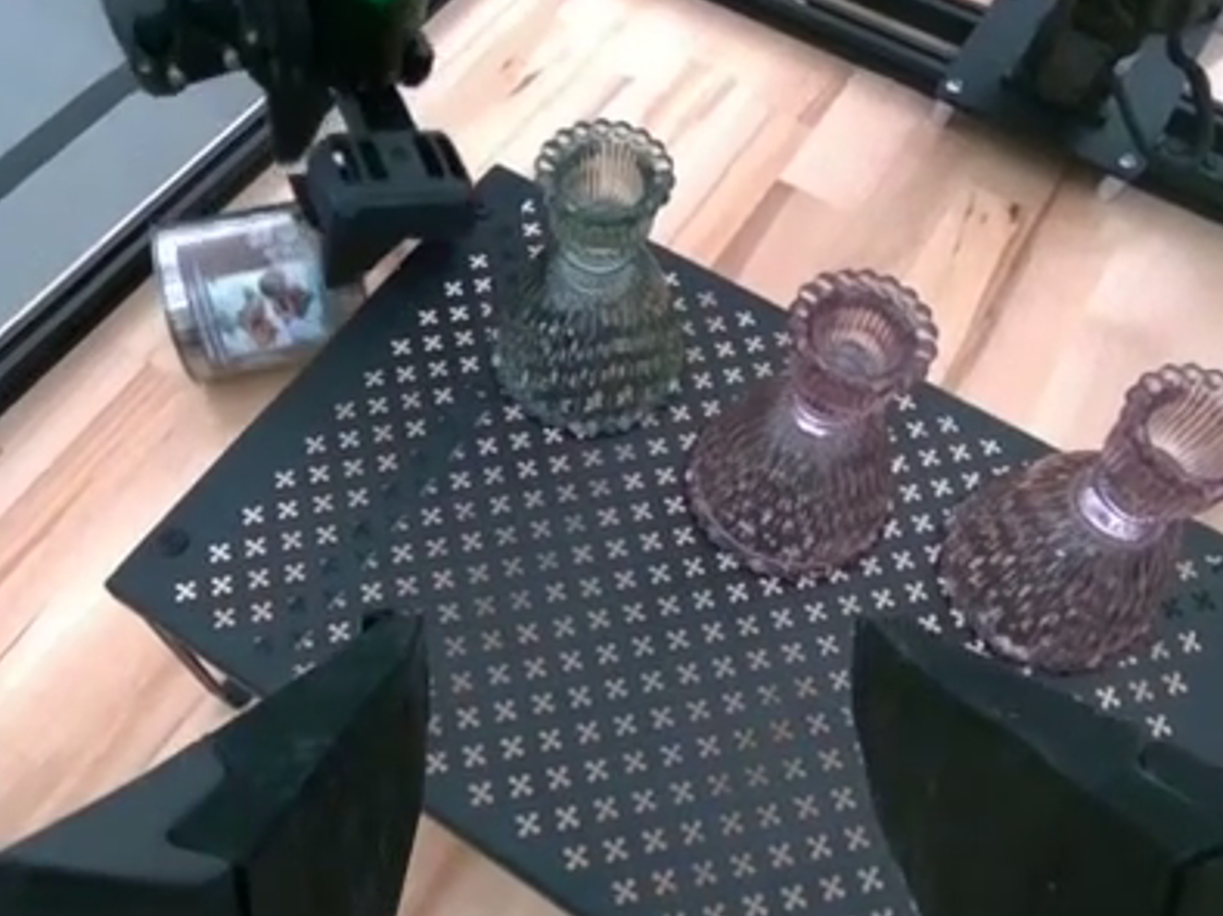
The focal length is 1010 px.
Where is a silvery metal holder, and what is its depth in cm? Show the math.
Position in the image: (256, 312)
Endpoints: (243, 213), (277, 365)
Apparent size = √((277 − 243)² + (365 − 213)²) = 156 px
Physical size ≈ 7.1 cm
Depth = focal length × physical size ÷ apparent size = 1010 × 7.1 ÷ 156 = 46.0 cm
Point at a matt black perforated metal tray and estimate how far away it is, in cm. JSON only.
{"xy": [644, 765], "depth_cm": 29.2}
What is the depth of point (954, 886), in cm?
8.5
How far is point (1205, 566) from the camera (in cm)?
32.5
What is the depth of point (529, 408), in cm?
34.3
